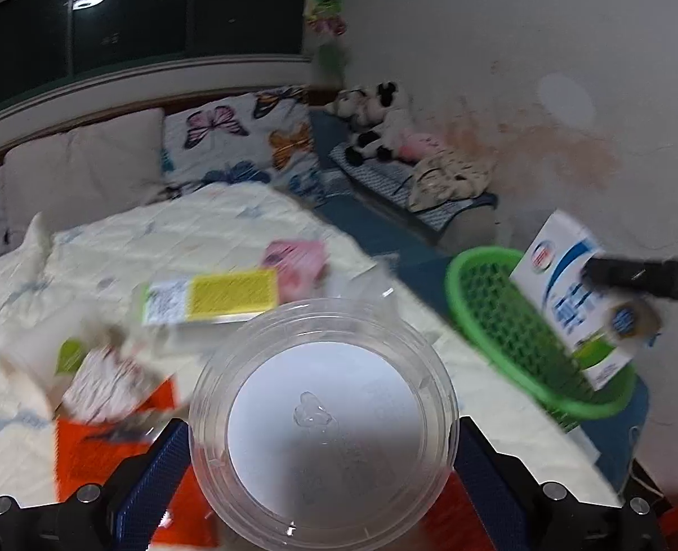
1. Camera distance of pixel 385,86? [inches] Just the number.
46.7
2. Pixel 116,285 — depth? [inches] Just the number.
12.5
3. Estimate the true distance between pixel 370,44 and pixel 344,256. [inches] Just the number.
57.1
